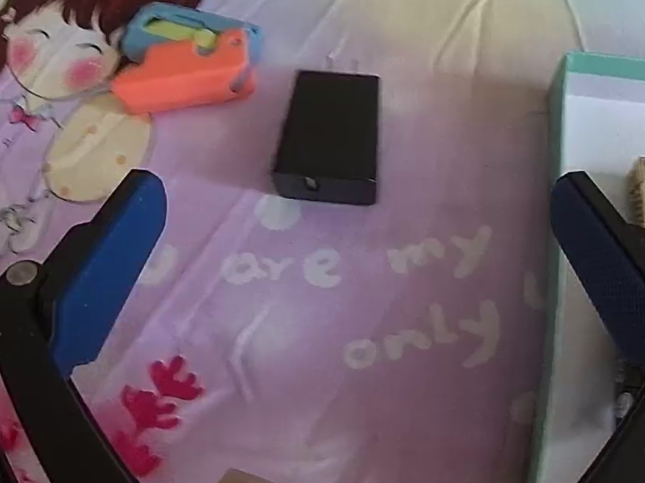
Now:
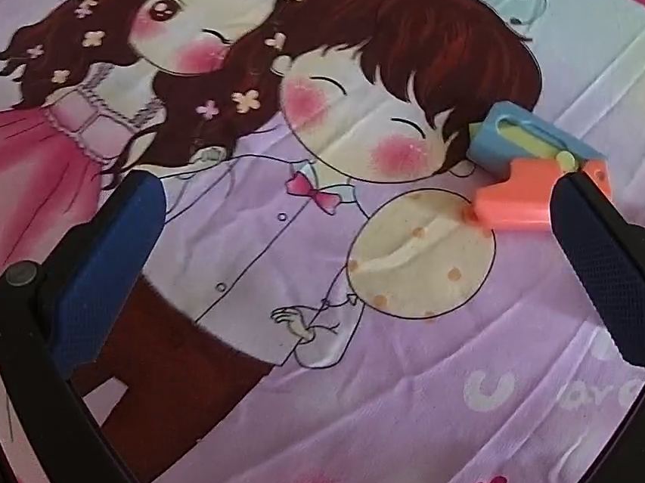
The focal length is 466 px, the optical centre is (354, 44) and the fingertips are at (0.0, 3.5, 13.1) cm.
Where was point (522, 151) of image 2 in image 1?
[161, 39]
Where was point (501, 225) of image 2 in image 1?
[143, 106]
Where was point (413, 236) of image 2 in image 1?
[88, 133]
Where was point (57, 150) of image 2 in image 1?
out of view
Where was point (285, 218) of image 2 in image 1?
[7, 142]
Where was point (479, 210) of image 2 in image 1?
[120, 96]
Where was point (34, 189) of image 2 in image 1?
out of view
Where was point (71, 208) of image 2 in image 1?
out of view
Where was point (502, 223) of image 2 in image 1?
[141, 104]
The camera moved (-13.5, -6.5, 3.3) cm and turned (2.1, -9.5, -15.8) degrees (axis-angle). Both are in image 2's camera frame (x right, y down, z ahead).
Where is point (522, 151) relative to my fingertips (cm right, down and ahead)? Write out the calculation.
In image 1: (161, 39)
Lens distortion: too large to triangulate
Depth by eye ≈ 20.1 cm
Right of the camera ≈ 7.7 cm
Down from the camera ≈ 4.9 cm
Offset = (right, down, depth) - fingertips = (7.7, 4.9, 20.1) - (0.0, 3.5, 13.1) = (7.7, 1.4, 7.0) cm
Between the fingers? no
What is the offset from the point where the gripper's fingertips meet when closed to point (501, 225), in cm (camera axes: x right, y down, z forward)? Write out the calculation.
In image 1: (143, 106)
Lens distortion: too large to triangulate
Depth by eye ≈ 18.6 cm
Right of the camera ≈ 6.4 cm
Down from the camera ≈ 7.9 cm
Offset = (right, down, depth) - fingertips = (6.4, 7.9, 18.6) - (0.0, 3.5, 13.1) = (6.4, 4.4, 5.5) cm
Between the fingers? no
